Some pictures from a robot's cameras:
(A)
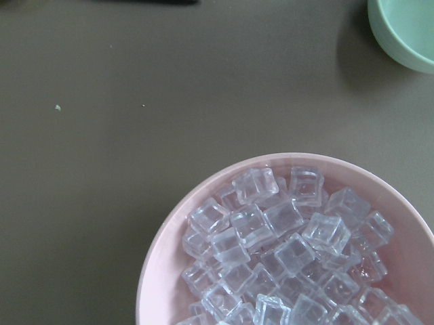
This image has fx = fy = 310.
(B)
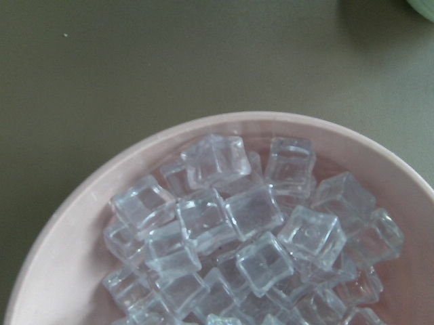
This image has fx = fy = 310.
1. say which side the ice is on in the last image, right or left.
Right
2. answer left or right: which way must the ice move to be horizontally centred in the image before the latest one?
Left
